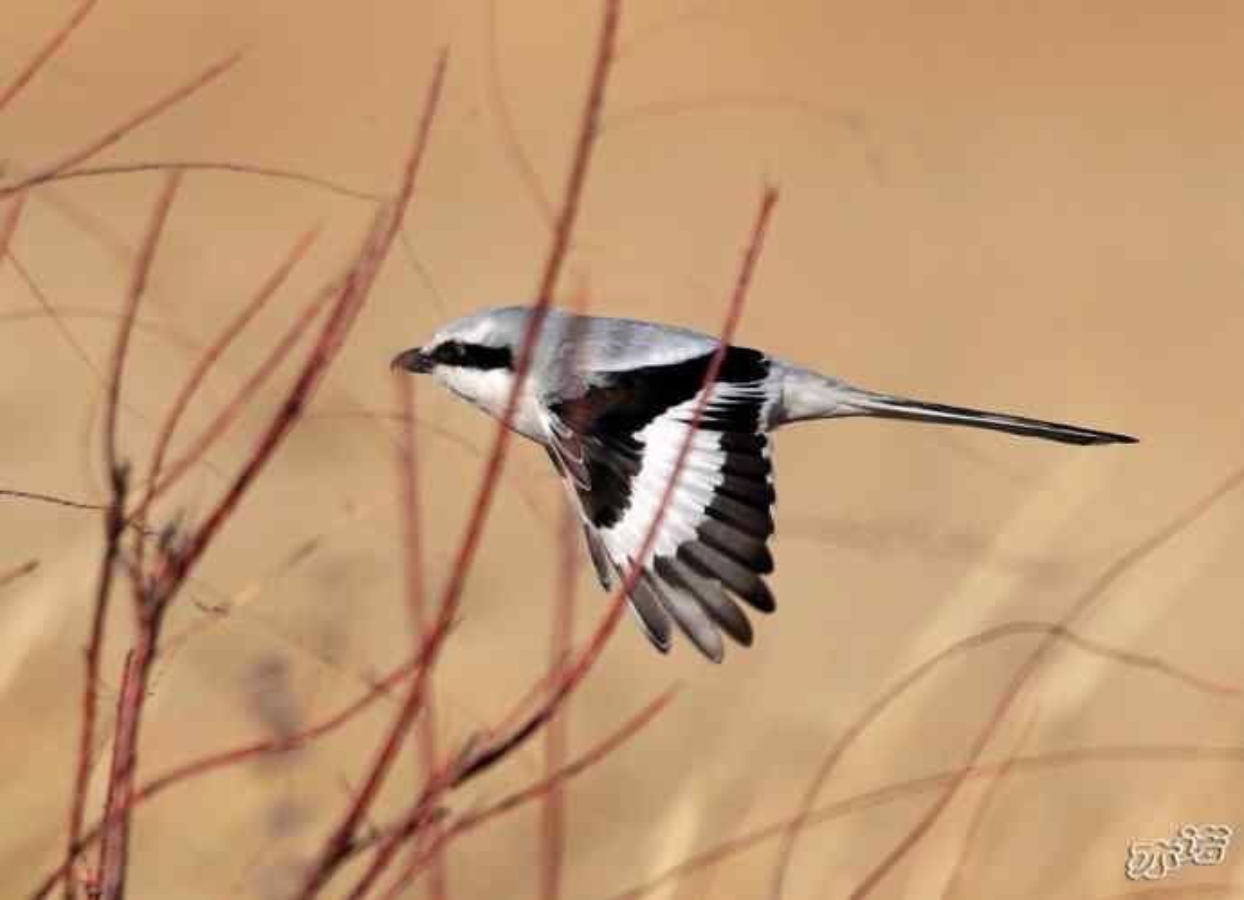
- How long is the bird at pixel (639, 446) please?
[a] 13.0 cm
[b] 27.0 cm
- b
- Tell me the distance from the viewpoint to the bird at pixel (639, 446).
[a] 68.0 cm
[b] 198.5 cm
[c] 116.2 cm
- c
